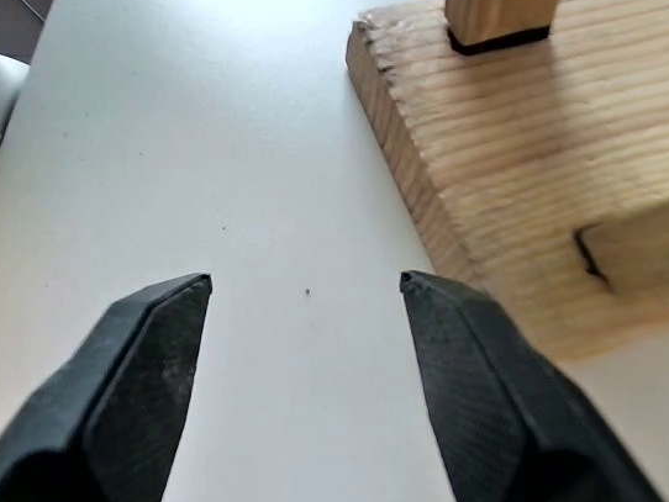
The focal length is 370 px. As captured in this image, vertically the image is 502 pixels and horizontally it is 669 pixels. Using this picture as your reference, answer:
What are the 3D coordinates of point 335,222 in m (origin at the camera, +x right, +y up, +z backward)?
(0.000, 0.011, -0.148)

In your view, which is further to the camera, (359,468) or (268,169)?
(268,169)

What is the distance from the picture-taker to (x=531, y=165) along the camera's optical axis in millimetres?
131

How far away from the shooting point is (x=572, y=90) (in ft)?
0.472

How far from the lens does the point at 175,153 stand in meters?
0.160

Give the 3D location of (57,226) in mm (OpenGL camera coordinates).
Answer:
(-111, 10, -146)

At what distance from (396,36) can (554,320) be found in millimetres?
120

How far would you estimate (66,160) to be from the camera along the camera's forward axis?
0.158 m

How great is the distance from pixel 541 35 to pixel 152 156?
165mm

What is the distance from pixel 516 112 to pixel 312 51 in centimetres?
9.8

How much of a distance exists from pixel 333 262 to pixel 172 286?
0.071 meters

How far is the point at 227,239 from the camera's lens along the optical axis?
0.476 feet

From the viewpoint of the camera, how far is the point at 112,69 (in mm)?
177

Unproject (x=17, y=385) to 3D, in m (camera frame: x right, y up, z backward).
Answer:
(-0.108, -0.046, -0.123)

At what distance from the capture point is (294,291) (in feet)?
0.449

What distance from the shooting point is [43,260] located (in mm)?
141

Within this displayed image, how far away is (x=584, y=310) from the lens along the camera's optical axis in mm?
113

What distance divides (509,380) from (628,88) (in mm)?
145

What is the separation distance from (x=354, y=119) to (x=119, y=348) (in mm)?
139

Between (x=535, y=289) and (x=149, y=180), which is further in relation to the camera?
(x=149, y=180)
